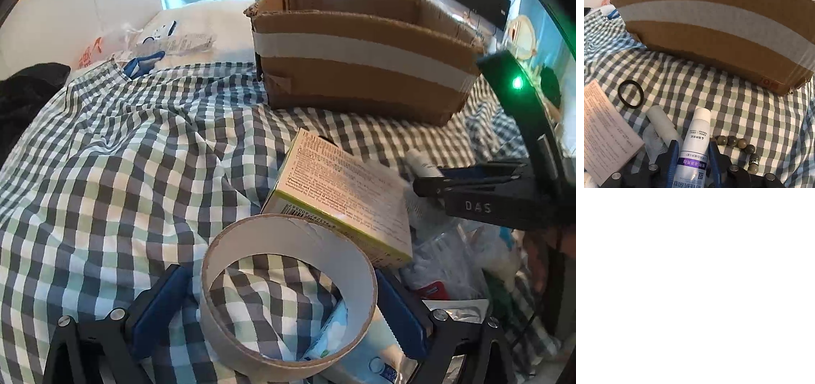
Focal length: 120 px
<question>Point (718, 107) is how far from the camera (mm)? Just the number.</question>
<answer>162</answer>
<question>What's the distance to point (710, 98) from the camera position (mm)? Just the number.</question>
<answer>168</answer>
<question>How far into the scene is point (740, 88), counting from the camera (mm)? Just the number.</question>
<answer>173</answer>
